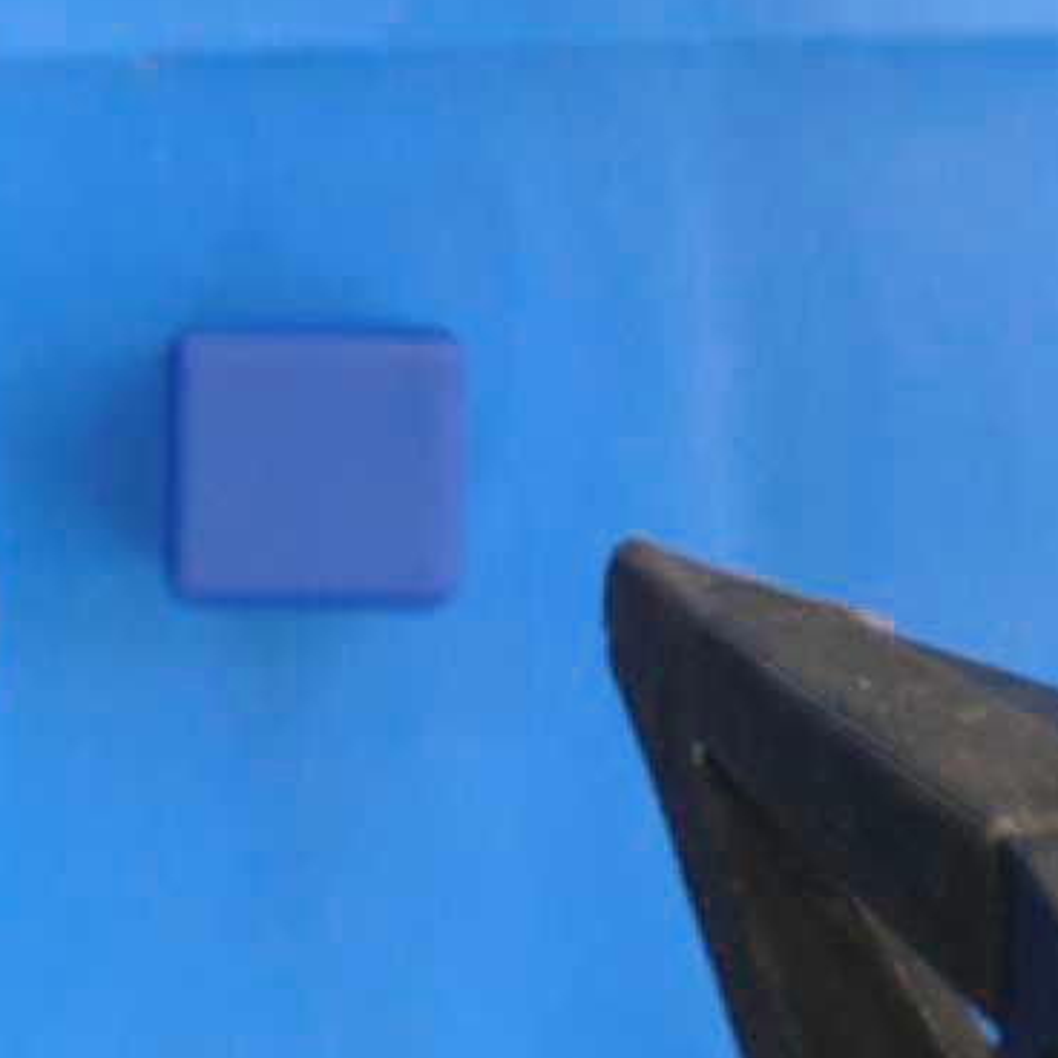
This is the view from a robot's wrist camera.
Side to side, the width of the block at <311, 441> is about 4 cm.
